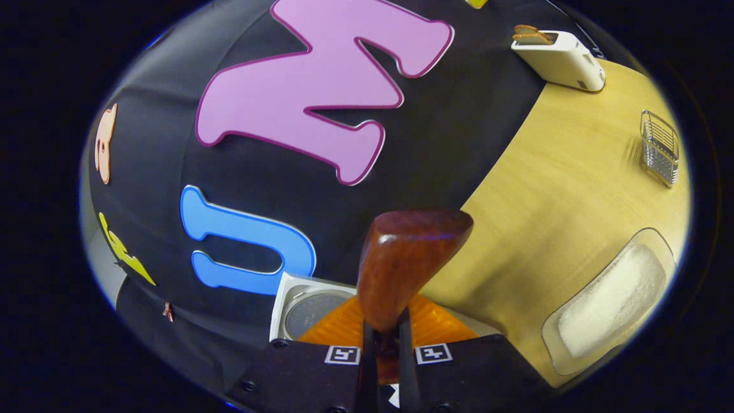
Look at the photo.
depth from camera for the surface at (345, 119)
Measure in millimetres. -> 261 millimetres
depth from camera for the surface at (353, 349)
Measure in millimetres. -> 64 millimetres
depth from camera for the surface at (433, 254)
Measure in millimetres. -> 65 millimetres
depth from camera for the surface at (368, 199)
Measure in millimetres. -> 368 millimetres
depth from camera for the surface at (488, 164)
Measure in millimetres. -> 426 millimetres
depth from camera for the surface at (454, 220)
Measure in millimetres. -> 68 millimetres
